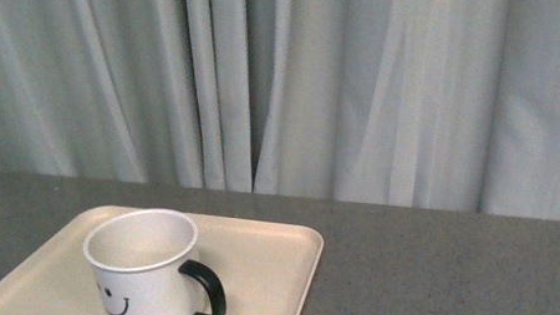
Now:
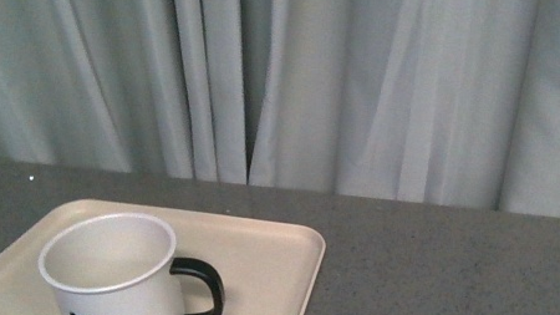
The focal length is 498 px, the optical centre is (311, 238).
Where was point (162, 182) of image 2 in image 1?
[175, 191]
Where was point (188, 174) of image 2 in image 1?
[198, 184]
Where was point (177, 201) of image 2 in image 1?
[189, 207]
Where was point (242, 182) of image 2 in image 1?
[247, 190]
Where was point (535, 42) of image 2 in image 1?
[505, 63]
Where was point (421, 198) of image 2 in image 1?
[409, 203]
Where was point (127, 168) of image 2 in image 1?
[143, 179]
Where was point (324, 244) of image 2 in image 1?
[322, 242]
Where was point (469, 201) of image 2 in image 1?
[454, 205]
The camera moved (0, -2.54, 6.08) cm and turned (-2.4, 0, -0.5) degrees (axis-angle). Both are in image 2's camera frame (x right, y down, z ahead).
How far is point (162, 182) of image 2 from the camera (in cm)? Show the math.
Same point in image 1: (175, 191)
Lens distortion: small
With the camera's turn undone = (175, 191) rotated by (2.4, 0, 0.5) degrees = (175, 169)
Disparity in x = 175 - 162 = 13 px
Pixels from centre = 175 - 311 = -136 px
Depth = (focal length * move right - pixels from centre * move ahead) / disparity = (498 * 0 - (-136) * 6.08) / 13 = (0 - (-826.88)) / 13 = 826.88 / 13 = 63.6 cm
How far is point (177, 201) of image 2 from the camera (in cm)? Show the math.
Same point in image 1: (189, 207)
Lens distortion: small
With the camera's turn undone = (189, 207) rotated by (2.4, 0, 0.5) degrees = (189, 185)
Disparity in y = 185 - 201 = -16 px
Pixels from centre = 185 - 238 = -53 px
Depth = (focal length * move down - pixels from centre * move ahead) / disparity = (498 * (-2.54) - (-53) * 6.08) / (-16) = (-1264.92 - (-322.24)) / (-16) = -942.68 / (-16) = 58.9 cm
